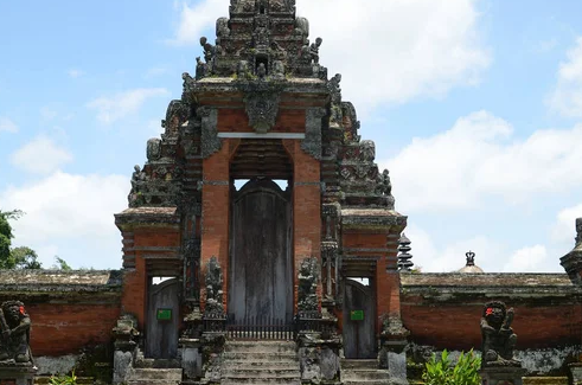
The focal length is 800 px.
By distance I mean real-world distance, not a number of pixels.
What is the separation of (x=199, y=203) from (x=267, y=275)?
2961 mm

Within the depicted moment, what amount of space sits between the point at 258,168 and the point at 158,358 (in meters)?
6.20

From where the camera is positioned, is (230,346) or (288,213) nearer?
(230,346)

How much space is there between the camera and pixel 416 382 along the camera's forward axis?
20946 millimetres

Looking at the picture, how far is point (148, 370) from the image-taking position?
66.5 ft

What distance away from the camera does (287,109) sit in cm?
2129

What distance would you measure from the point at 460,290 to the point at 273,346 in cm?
611

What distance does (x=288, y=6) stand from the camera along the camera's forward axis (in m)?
23.6

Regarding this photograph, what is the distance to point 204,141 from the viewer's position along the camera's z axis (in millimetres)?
21118

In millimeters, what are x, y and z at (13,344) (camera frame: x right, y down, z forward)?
(-5253, 2874, 14970)

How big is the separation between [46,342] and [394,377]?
941 cm

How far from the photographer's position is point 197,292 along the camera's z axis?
20938 millimetres

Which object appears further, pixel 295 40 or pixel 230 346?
pixel 295 40

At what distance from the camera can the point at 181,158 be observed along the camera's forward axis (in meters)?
23.2

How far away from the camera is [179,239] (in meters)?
22.2

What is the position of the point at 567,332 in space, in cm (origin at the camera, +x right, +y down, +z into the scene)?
(766, 388, 2232)

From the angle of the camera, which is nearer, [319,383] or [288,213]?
[319,383]

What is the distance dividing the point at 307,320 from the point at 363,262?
4.12 m

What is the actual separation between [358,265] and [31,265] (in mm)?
32168

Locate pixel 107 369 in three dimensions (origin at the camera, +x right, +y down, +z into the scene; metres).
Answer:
(-4.89, 4.70, 21.10)

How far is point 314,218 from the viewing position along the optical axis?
20820 millimetres
